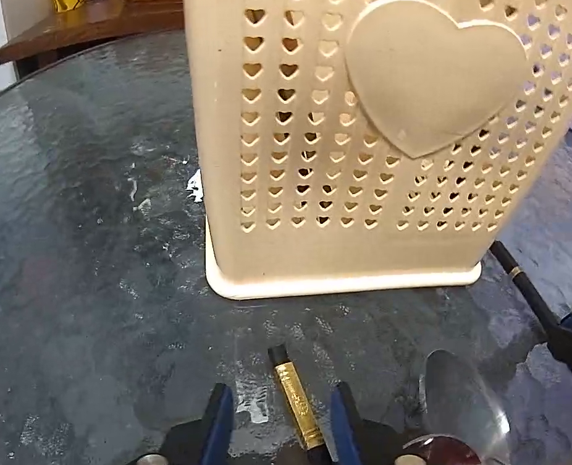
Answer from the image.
Input: ok so the cream utensil holder at (383, 114) and point (425, 348), which one is further away from the camera in this shot
Format: JSON
Output: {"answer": "point (425, 348)"}
Input: Compute the depth of point (13, 342) in camera coordinates. I need it in cm. Round it. Format: JSON
Output: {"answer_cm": 13}
Input: Distance from camera: which is greater, point (10, 156) or point (60, 423)? Format: JSON
Output: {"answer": "point (10, 156)"}
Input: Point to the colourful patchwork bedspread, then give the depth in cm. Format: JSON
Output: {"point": null, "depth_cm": null}
